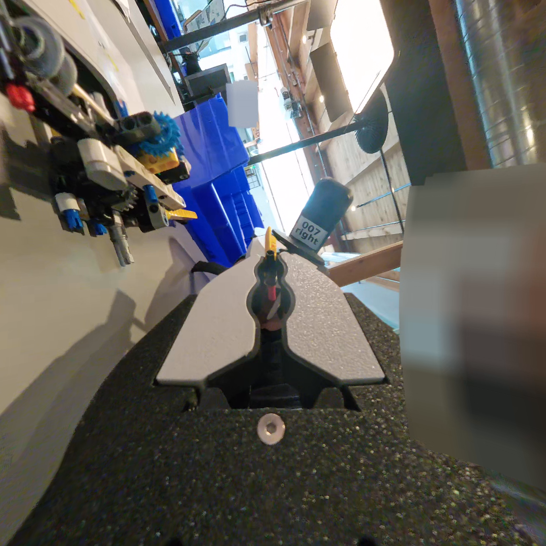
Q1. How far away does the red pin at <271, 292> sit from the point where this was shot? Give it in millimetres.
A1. 146

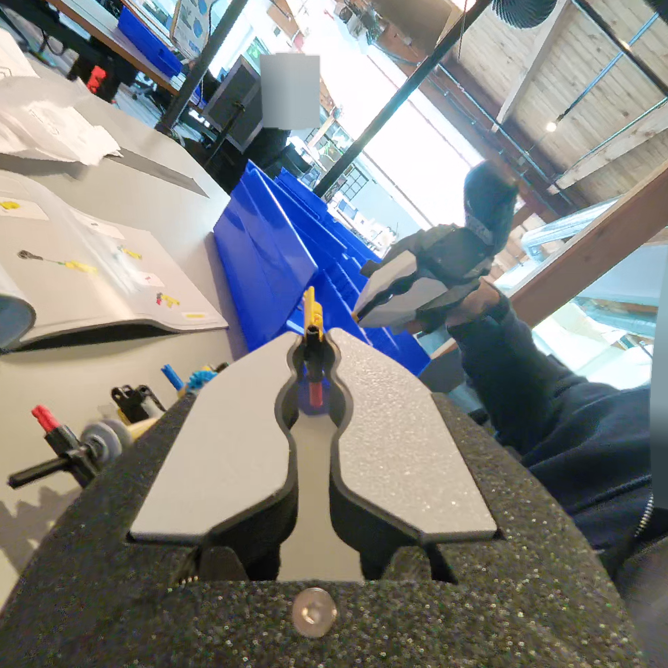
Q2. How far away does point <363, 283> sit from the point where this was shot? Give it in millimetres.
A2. 570

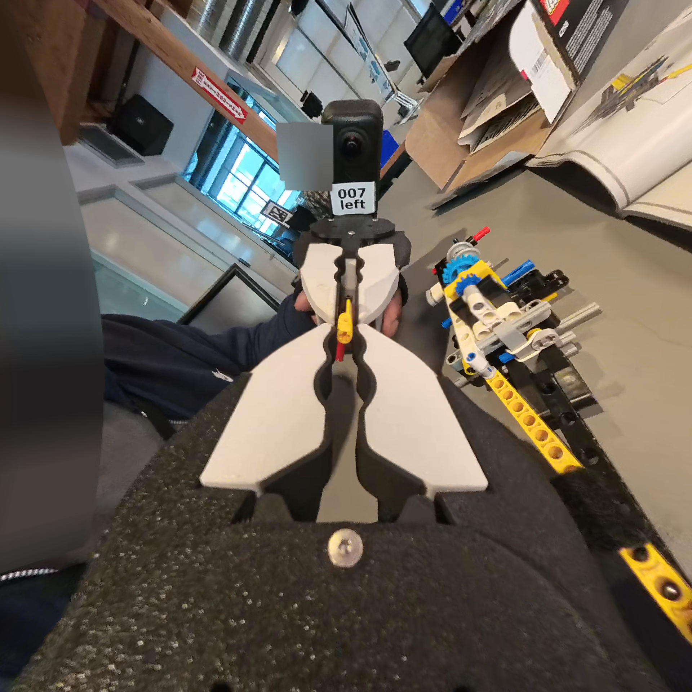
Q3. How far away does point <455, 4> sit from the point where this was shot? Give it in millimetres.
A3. 3292

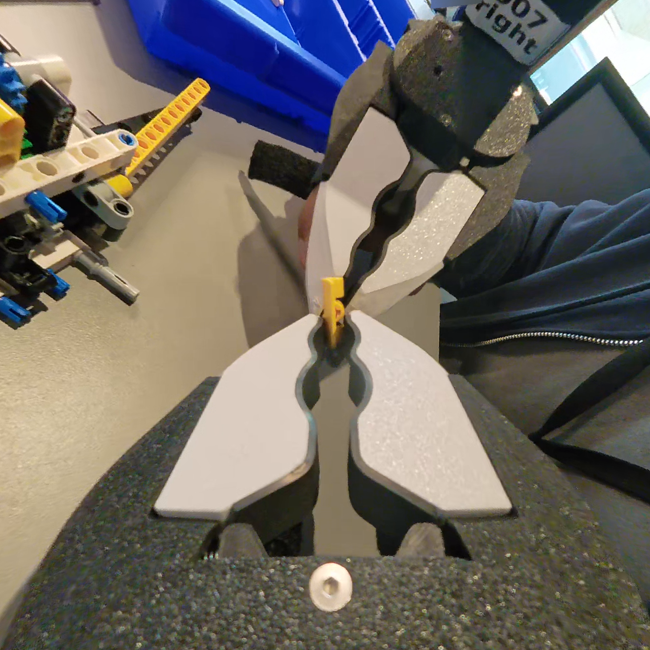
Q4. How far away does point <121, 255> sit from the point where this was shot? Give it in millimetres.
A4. 155

